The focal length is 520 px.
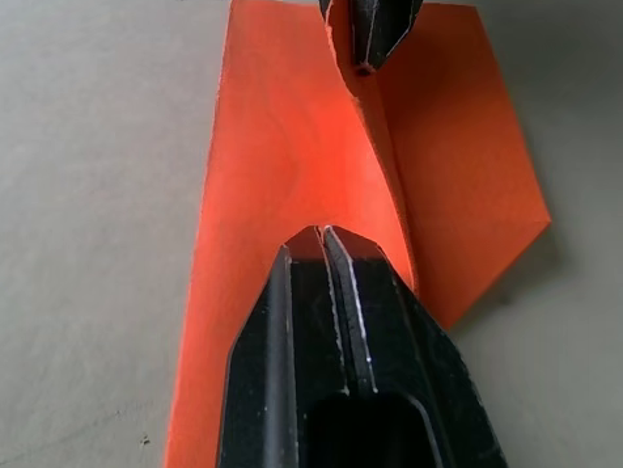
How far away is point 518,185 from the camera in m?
0.12

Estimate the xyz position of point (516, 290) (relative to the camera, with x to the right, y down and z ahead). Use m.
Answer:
(0.042, 0.011, 0.108)

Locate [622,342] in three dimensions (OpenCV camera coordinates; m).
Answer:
(0.063, 0.022, 0.109)

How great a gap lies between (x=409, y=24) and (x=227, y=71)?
0.05m

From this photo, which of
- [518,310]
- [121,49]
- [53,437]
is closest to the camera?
[53,437]

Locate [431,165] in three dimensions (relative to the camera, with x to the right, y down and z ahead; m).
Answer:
(0.027, -0.016, 0.119)

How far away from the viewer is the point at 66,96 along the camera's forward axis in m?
0.12

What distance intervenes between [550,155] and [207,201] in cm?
8.6

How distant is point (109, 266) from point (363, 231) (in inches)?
2.01

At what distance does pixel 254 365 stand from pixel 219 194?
0.05 m

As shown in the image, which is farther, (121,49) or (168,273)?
(121,49)

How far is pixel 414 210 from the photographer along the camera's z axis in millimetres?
111

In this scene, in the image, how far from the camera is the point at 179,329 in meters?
0.09

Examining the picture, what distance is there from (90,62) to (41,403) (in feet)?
0.28

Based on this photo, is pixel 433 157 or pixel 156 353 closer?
pixel 156 353

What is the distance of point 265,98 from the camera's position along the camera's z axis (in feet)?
0.41

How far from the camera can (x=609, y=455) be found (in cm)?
9.8

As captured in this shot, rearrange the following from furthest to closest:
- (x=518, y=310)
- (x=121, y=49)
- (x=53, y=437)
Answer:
1. (x=121, y=49)
2. (x=518, y=310)
3. (x=53, y=437)

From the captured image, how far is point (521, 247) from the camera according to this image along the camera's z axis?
0.11 m

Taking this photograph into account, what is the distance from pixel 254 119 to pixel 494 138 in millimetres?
58

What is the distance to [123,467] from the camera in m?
0.08

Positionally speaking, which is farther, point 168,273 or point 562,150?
point 562,150

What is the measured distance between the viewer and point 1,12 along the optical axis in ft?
0.44
